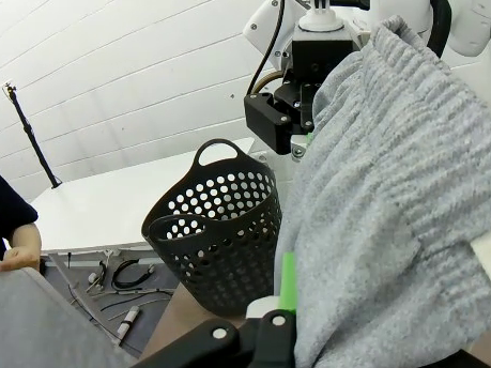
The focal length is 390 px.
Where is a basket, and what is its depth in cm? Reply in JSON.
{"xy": [212, 227], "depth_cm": 53.3}
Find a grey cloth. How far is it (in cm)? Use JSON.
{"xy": [442, 184], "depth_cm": 8.2}
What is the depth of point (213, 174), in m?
0.751
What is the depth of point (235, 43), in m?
1.626
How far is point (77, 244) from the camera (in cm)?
113.8
